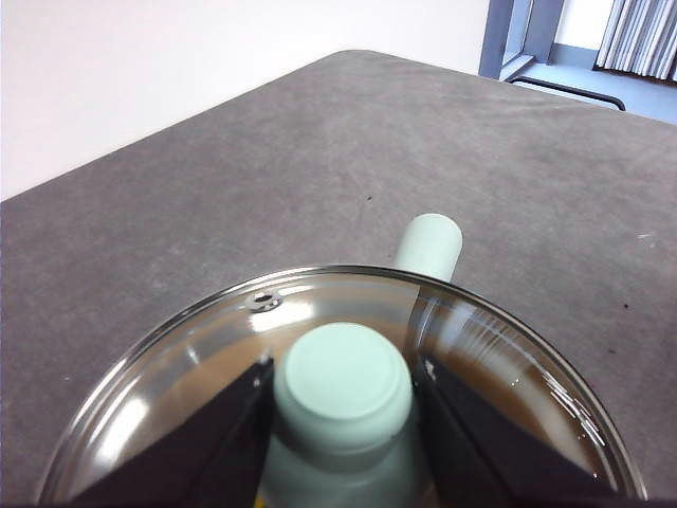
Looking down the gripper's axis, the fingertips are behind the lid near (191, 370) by 12 mm.
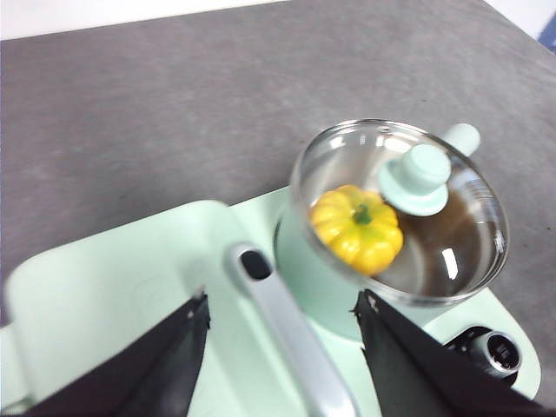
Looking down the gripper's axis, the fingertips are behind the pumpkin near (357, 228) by 175 mm.
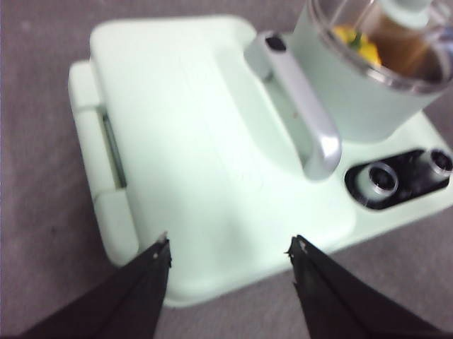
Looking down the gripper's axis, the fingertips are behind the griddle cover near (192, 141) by 130 mm.
